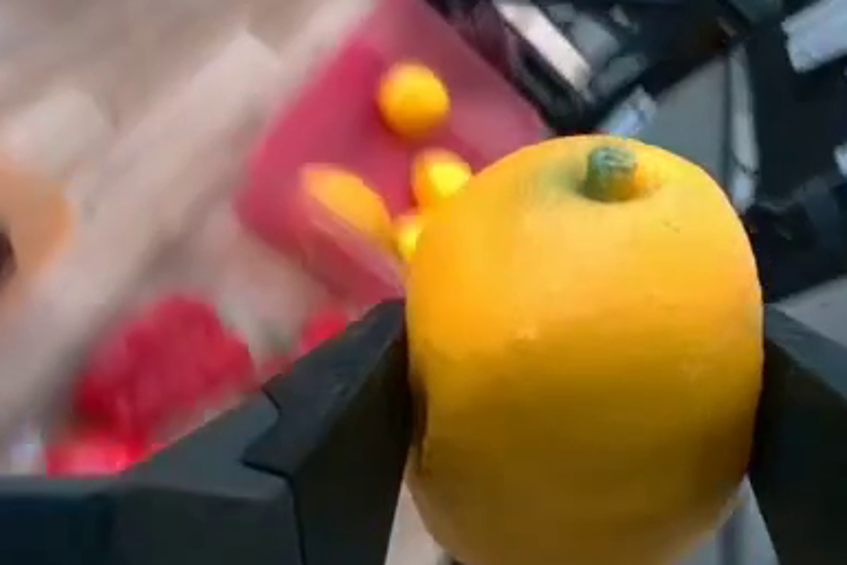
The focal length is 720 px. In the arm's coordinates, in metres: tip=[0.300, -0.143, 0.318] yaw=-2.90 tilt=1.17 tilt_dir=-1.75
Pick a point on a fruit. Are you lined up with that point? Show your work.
Fruit: pixel (584, 357)
Going straight down, the gripper lands at: (574, 337)
Offset right in the picture ≈ -0.019 m
Offset up in the picture ≈ -0.016 m
Picture right, in the arm's axes = (cos(yaw), sin(yaw)) = (cos(-2.90), sin(-2.90)) = (-0.971, -0.239)
Picture up, in the arm's axes = (-sin(yaw), cos(yaw)) = (0.239, -0.971)
Move = offset right × picture right + offset up × picture up = -0.019 × (-0.971, -0.239) + (-0.016) × (0.239, -0.971) = (0.015, 0.020) m
Target = tip + move = (0.300, -0.143) + (0.015, 0.020) = (0.315, -0.123) m
Length of the move = √(0.015² + 0.020²) = 0.025 m
Lined up (within 0.02 m)? 0.025 ≥ 0.02, so no
